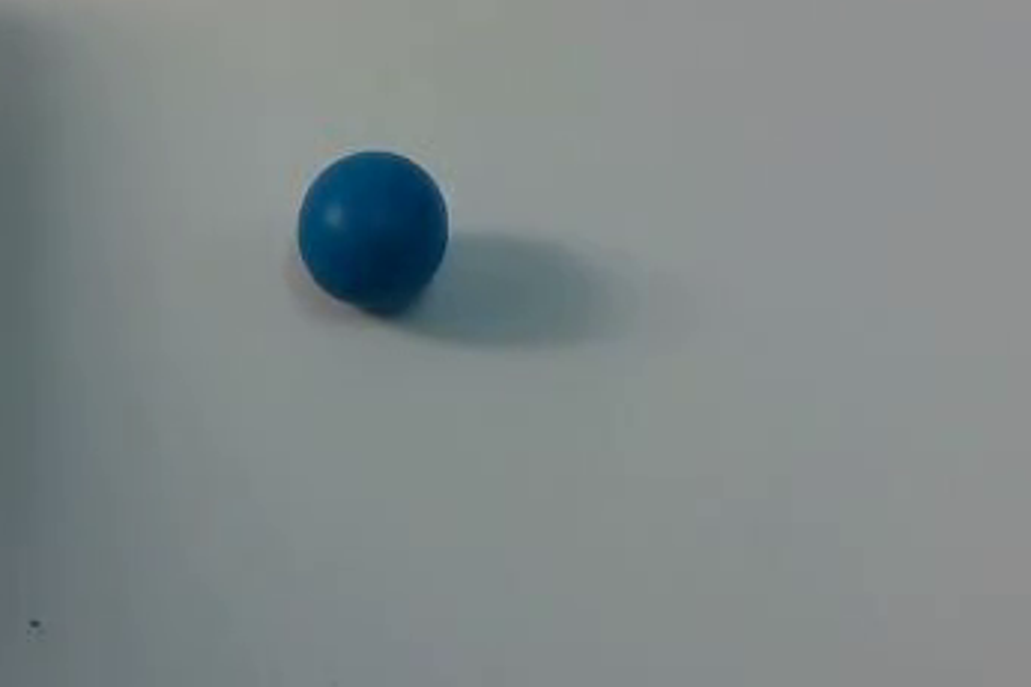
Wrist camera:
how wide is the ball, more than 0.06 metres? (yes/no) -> no
